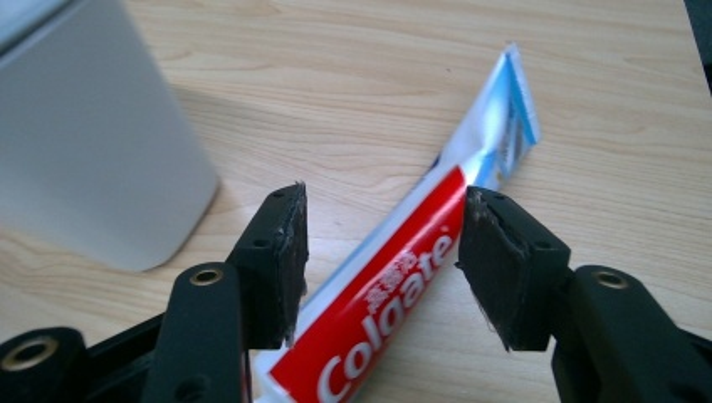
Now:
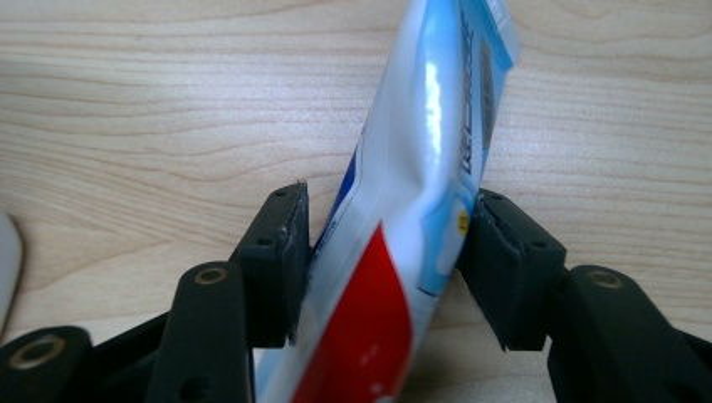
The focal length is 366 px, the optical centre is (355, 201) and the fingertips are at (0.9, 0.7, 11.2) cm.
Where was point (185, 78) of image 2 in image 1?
[330, 118]
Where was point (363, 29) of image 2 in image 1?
[452, 110]
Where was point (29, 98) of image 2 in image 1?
[236, 117]
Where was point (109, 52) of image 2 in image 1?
[287, 102]
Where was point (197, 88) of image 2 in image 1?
[337, 123]
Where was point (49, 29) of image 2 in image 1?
[255, 88]
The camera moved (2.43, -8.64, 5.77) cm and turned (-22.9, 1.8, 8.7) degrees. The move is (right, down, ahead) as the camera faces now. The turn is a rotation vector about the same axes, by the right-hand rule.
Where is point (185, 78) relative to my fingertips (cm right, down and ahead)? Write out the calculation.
Match in image 1: (330, 118)
Lens distortion: small
Without the rotation = (330, 118) rotated by (22.9, -1.8, -8.7) degrees = (285, -54)
Parallax in y = -54 − 78 = -132 px
Pixels from centre = -54 − 201 = -255 px
Depth = (focal length × move down − pixels from centre × move ahead) ÷ parallax = (366 × (-8.64) − (-255) × 5.77) ÷ (-132) = (-3162.24 − (-1471.35)) ÷ (-132) = -1690.89 ÷ (-132) = 12.8 cm
Right of the camera = (x − centre x) × depth ÷ focal length = (185 − 355) × 12.8 ÷ 366 = -5.9 cm
Down from the camera = (y − centre y) × depth ÷ focal length = (78 − 201) × 12.8 ÷ 366 = -4.3 cm
Offset = (right, down, depth) − fingertips = (-5.9, -4.3, 12.8) − (0.9, 0.7, 11.2) = (-6.8, -5.0, 1.6) cm
Is that point where the fingertips would close? no
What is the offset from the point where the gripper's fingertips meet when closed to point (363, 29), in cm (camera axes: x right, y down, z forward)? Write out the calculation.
Match in image 1: (452, 110)
Lens distortion: small
Without the rotation = (452, 110) rotated by (22.9, -1.8, -8.7) degrees = (429, -89)
Parallax in y = -89 − 29 = -118 px
Pixels from centre = -89 − 201 = -290 px
Depth = (focal length × move down − pixels from centre × move ahead) ÷ parallax = (366 × (-8.64) − (-290) × 5.77) ÷ (-118) = (-3162.24 − (-1673.3)) ÷ (-118) = -1488.94 ÷ (-118) = 12.6 cm
Right of the camera = (x − centre x) × depth ÷ focal length = (363 − 355) × 12.6 ÷ 366 = 0.3 cm
Down from the camera = (y − centre y) × depth ÷ focal length = (29 − 201) × 12.6 ÷ 366 = -5.9 cm
Offset = (right, down, depth) − fingertips = (0.3, -5.9, 12.6) − (0.9, 0.7, 11.2) = (-0.6, -6.6, 1.4) cm
Is that point where the fingertips would close? no
